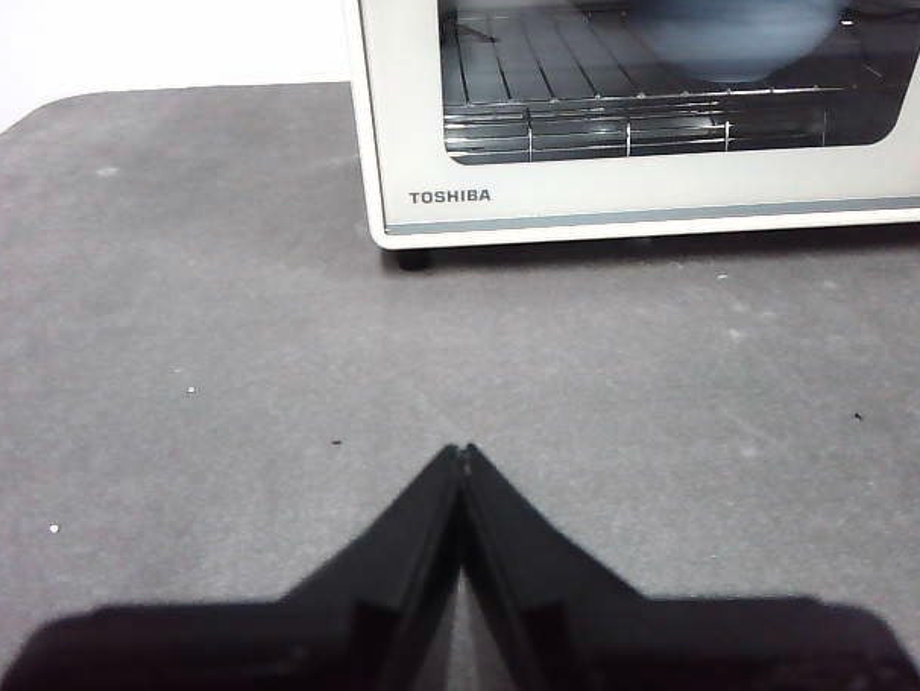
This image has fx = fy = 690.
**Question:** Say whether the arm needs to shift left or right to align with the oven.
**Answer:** right

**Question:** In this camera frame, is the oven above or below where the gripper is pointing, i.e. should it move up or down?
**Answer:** up

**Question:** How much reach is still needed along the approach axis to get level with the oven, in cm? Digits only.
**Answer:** 23.9

